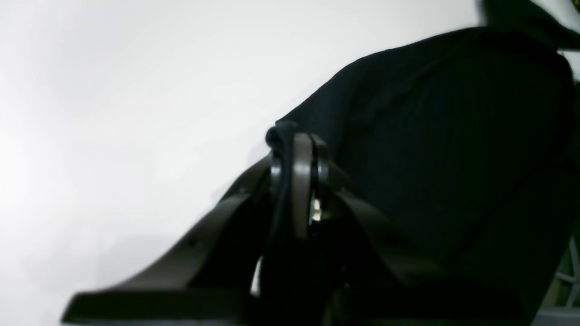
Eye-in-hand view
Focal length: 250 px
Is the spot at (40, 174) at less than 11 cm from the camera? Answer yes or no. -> no
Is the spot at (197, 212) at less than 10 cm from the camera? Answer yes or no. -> no
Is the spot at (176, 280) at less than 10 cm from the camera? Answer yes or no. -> yes
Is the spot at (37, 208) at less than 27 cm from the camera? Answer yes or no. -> yes
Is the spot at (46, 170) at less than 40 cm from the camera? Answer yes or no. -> yes
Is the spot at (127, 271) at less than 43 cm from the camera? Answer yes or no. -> yes
